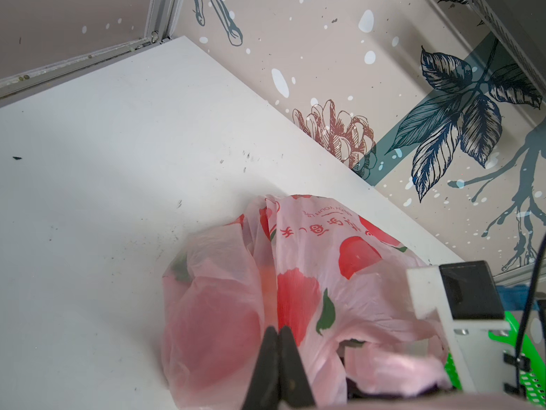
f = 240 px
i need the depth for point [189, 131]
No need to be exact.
15 in
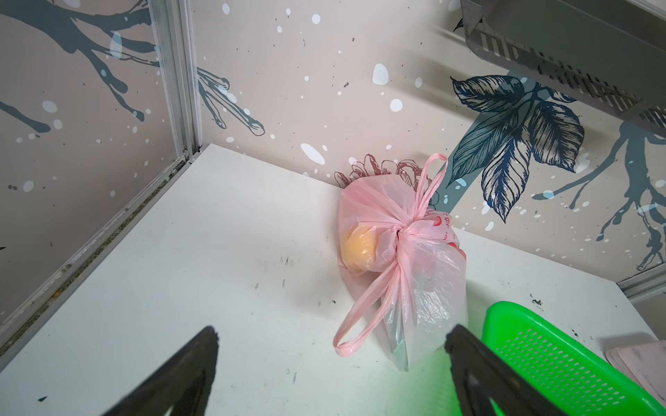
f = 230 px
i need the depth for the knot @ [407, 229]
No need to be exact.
14 in
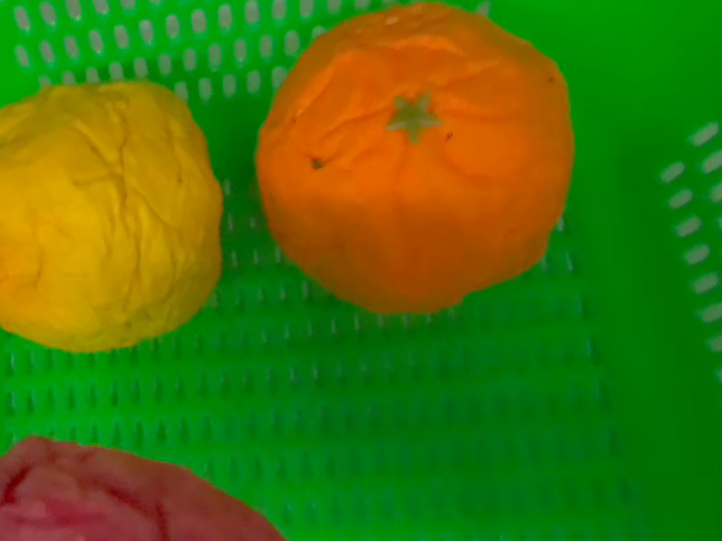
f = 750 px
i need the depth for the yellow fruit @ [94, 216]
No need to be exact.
6 in
